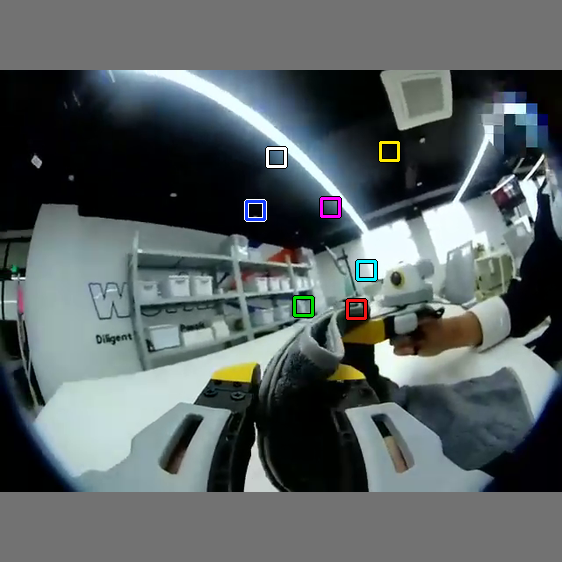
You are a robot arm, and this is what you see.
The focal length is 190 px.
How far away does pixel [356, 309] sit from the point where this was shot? 0.18 meters.
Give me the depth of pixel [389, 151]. 2.14 meters.
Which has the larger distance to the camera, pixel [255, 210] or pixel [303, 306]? Pixel [303, 306].
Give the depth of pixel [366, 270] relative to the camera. 5.49 meters.
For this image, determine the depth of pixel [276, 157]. 2.12 meters.
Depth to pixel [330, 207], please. 3.81 meters.
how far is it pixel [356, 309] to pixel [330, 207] 4.09 meters.
